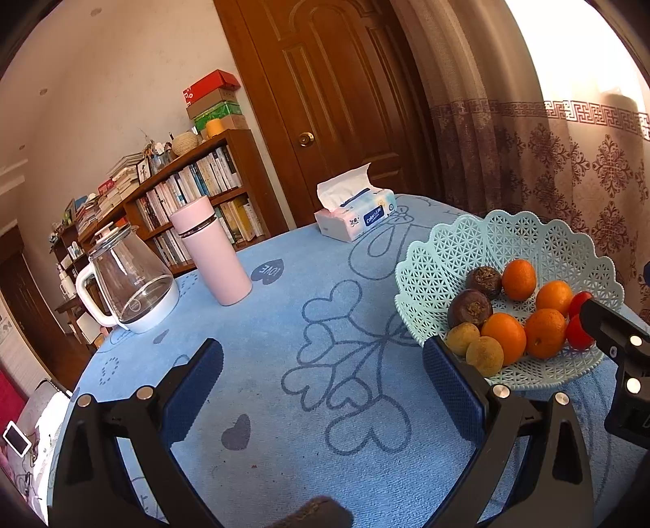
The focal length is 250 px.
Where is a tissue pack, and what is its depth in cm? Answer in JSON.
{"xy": [355, 206], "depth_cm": 40.9}
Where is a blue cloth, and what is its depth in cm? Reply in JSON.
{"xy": [323, 400], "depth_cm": 18.5}
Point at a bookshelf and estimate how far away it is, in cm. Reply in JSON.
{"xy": [256, 187], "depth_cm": 105.1}
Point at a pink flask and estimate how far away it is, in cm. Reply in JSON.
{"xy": [197, 224], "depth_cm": 30.4}
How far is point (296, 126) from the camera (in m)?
1.061
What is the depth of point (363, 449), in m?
0.138
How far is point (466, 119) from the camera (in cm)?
62.0
